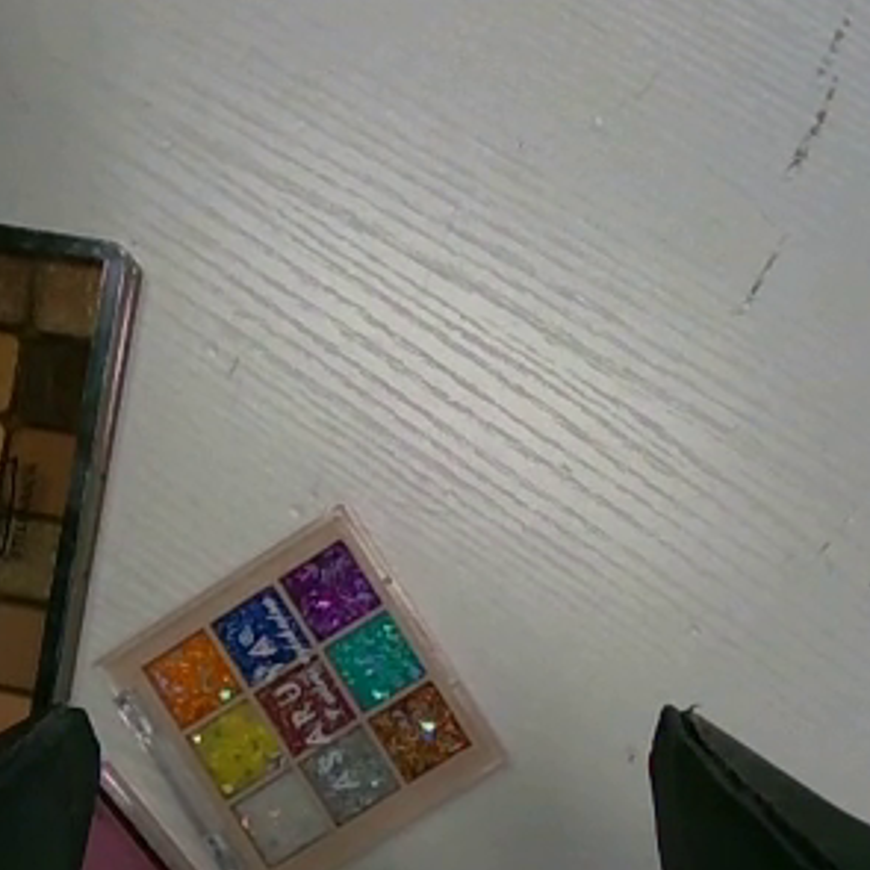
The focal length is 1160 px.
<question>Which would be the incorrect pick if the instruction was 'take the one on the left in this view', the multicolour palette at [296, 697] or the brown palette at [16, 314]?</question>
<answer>the multicolour palette</answer>
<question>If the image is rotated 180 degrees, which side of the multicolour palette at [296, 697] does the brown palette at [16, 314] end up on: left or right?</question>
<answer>right</answer>
